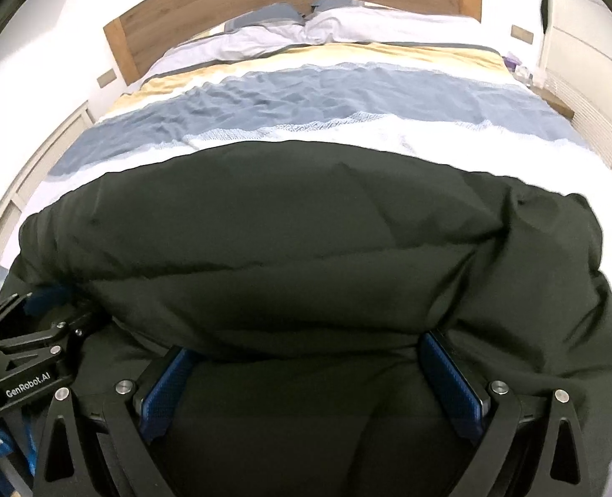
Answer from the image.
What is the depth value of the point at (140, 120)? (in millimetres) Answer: 538 millimetres
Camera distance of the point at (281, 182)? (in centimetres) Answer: 11.0 centimetres
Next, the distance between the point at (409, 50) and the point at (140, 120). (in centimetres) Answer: 79.8 centimetres
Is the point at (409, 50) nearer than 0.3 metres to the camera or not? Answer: no
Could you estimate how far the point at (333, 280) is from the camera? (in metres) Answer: 0.100 metres
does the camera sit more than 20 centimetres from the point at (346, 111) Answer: yes
